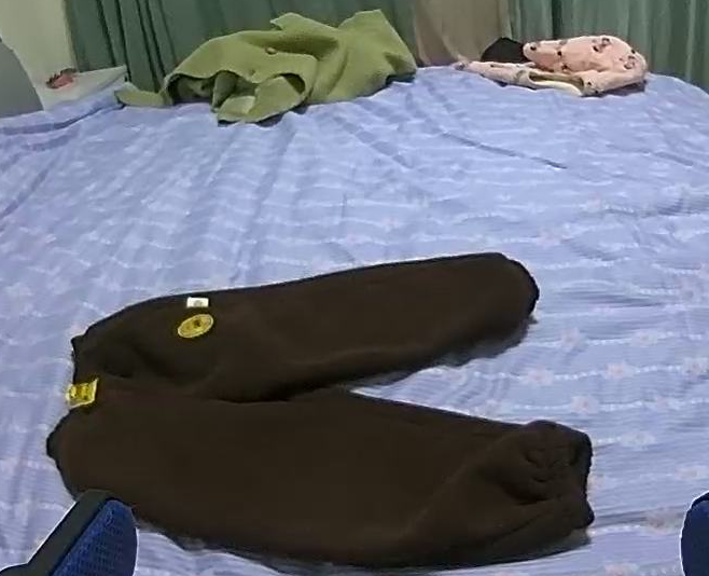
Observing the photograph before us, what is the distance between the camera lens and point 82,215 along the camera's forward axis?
3.664 feet

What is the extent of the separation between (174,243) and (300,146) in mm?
346

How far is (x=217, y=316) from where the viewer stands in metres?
0.755

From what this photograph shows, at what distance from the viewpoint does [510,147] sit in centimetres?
115.3

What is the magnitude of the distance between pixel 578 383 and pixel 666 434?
4.38 inches

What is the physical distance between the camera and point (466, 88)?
57.62 inches

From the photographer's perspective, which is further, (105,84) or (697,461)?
(105,84)

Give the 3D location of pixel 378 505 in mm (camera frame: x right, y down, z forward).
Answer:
(19, 181, 534)

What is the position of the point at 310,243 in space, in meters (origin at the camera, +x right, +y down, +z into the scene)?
(-0.061, -0.062, 0.922)

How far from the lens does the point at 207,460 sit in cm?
59.5

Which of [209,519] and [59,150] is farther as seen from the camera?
[59,150]

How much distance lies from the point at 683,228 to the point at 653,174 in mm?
189

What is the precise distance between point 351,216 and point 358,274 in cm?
18.8

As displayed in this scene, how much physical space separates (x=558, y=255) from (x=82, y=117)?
52.52 inches

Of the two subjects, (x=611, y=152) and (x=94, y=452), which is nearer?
(x=94, y=452)

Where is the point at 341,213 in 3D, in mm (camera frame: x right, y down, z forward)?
(-20, -111, 987)

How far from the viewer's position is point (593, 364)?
680 mm

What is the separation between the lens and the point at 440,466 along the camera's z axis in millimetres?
555

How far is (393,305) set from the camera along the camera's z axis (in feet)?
2.453

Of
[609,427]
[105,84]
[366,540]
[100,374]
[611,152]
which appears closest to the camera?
[366,540]

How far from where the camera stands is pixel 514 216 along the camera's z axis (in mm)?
924

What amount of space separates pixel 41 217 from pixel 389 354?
794 mm

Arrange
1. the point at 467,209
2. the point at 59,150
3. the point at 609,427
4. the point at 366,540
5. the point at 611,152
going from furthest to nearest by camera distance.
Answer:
the point at 59,150, the point at 611,152, the point at 467,209, the point at 609,427, the point at 366,540
